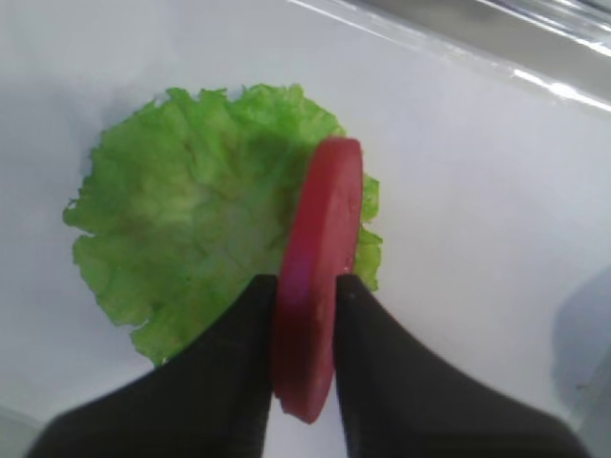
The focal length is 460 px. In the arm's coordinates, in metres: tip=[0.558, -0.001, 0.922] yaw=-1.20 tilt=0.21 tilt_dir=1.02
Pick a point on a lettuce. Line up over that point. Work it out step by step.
Lettuce: pixel (205, 219)
Where the gripper would land: (307, 343)
Offset right in the image ≈ -0.050 m
Offset up in the image ≈ 0.016 m
Image right, in the arm's axes = (cos(yaw), sin(yaw)) = (cos(-1.20), sin(-1.20)) = (0.362, -0.932)
Image up, in the arm's axes = (-sin(yaw), cos(yaw)) = (0.932, 0.362)
Move = offset right × image right + offset up × image up = -0.050 × (0.362, -0.932) + 0.016 × (0.932, 0.362) = (-0.003, 0.052) m
Target = tip + move = (0.558, -0.001) + (-0.003, 0.052) = (0.555, 0.051) m
Length of the move = √((-0.003)² + 0.052²) = 0.052 m
Lined up to begin with (within 0.02 m)? 0.052 ≥ 0.02, so no
